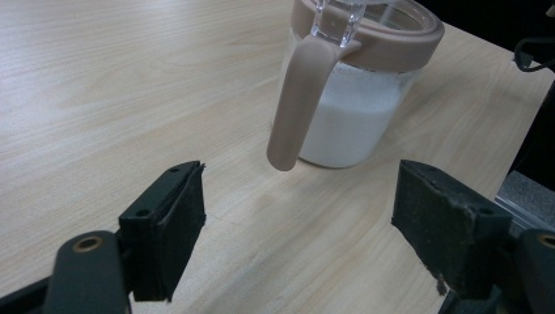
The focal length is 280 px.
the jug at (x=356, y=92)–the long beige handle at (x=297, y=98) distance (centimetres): 4
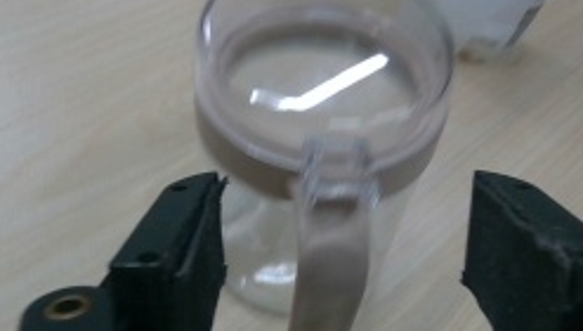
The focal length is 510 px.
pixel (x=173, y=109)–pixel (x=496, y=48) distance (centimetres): 20
